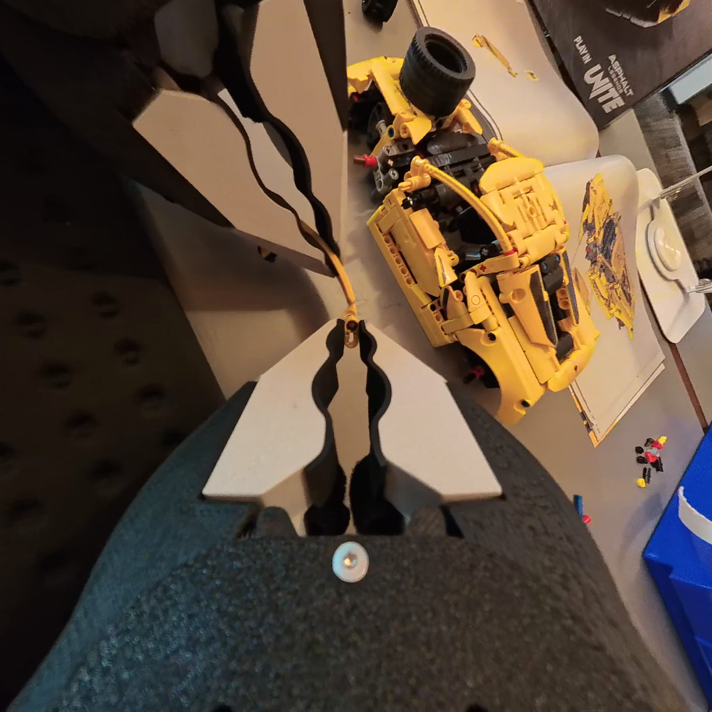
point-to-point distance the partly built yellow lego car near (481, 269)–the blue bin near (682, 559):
32.6 centimetres.
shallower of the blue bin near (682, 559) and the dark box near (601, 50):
The blue bin.
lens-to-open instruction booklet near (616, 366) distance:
32.1 centimetres.
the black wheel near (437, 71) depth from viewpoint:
17.0 centimetres.
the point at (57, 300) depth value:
11.8 centimetres.
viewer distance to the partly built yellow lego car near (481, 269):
18.7 centimetres.
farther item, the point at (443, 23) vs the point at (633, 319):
The point at (633, 319).
